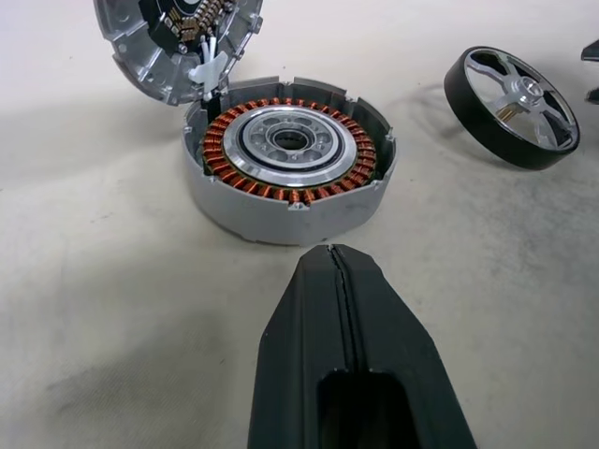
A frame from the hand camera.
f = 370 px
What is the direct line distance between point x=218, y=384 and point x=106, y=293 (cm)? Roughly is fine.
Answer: 5 cm.
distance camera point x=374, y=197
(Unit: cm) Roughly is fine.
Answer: 15 cm.
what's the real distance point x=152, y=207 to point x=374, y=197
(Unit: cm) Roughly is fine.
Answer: 9 cm.
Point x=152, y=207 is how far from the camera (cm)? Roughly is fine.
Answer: 16 cm.
